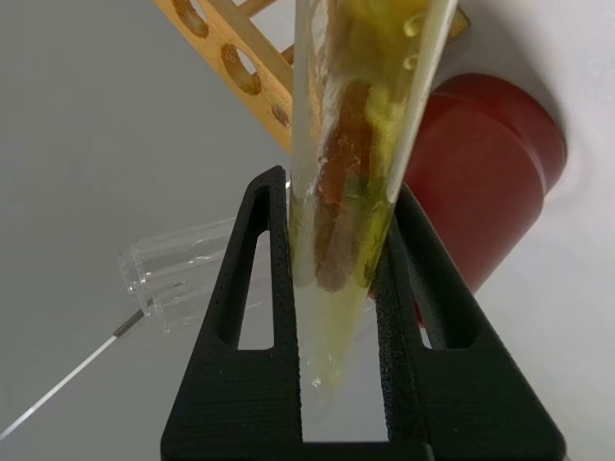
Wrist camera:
depth of the surface at (x=114, y=15)
a: 51 in
b: 16 in
c: 28 in

b

Range to the surface at (x=602, y=267)?
a: 11 in
b: 16 in

a

For the log: distance between the surface at (x=120, y=430) and the surface at (x=199, y=3)?
a: 31 in
b: 12 in
c: 7 in
d: 19 in

b

Give the 3D distance separating the surface at (x=472, y=100) and the surface at (x=468, y=375).
a: 1 in
b: 2 in
c: 7 in
d: 4 in

c

Please tell me the depth of the surface at (x=201, y=415) as seen from the camera.
a: 3 in
b: 5 in

a

Give the depth of the surface at (x=468, y=375) relative to the camera.
a: 6 in
b: 2 in
c: 4 in
d: 3 in

d

What is the distance between the surface at (x=114, y=15) and the surface at (x=201, y=415), measured point to point?
a: 16 in
b: 23 in

a

What's the z-distance of the surface at (x=199, y=3) from the camera?
a: 16 in
b: 7 in

b

